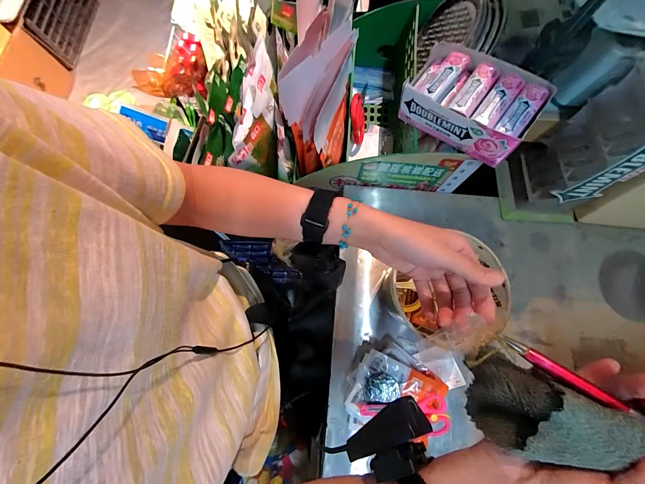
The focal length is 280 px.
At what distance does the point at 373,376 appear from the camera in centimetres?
41.9

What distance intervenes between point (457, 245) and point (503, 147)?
0.183 m

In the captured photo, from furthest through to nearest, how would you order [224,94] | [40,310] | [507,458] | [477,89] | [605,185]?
[224,94] → [605,185] → [477,89] → [507,458] → [40,310]

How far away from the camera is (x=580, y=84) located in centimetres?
39.5

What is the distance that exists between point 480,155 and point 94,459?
1.582 feet

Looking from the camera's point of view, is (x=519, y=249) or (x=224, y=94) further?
(x=224, y=94)

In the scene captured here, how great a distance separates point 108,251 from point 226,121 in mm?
501

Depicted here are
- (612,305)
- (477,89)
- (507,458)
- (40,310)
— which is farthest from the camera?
(612,305)

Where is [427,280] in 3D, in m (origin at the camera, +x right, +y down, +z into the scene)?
(0.113, 0.042, 0.302)

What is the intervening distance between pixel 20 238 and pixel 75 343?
0.059 meters

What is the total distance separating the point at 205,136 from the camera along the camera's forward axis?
0.614 meters

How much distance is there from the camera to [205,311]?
0.986 feet

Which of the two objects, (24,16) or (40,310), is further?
(24,16)

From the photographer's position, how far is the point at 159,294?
0.206 m

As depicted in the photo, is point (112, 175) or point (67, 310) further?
point (112, 175)

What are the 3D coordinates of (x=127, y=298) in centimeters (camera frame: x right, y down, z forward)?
(-12.3, 3.5, 17.7)

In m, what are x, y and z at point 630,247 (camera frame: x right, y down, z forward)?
(0.550, 0.009, 0.502)

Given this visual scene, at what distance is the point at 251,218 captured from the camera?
29.3 cm

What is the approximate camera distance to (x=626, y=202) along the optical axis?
1.511ft

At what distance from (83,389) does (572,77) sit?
2.030 feet

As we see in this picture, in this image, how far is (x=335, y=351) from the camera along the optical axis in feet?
1.526

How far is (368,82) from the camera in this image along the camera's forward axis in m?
0.617

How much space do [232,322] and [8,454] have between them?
0.196 meters
